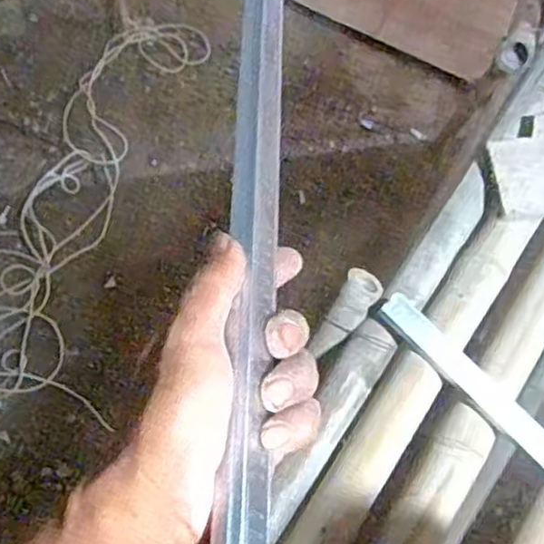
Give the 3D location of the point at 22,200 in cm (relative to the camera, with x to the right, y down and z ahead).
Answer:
(-92.1, -25.7, 253.6)

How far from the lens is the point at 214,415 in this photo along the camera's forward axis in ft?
0.903

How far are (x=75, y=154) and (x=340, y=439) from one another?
2.174 meters

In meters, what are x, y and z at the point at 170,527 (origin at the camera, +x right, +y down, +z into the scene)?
(-0.040, 0.100, 0.263)

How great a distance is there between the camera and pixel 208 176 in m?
2.689

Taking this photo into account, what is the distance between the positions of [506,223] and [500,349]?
146 millimetres

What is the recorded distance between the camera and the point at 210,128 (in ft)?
9.293

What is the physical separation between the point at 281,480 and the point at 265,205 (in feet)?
1.314

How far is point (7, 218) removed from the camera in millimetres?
2530

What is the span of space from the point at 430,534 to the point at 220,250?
0.464 metres

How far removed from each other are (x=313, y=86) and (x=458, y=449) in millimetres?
2404

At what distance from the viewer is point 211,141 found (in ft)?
9.243

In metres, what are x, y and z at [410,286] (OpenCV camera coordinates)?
(0.153, 0.018, 0.775)

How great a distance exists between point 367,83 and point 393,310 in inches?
90.88

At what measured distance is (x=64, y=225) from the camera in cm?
255.7

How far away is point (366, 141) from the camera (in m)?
2.752

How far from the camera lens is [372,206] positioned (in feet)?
8.450

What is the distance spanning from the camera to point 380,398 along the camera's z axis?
27.89 inches
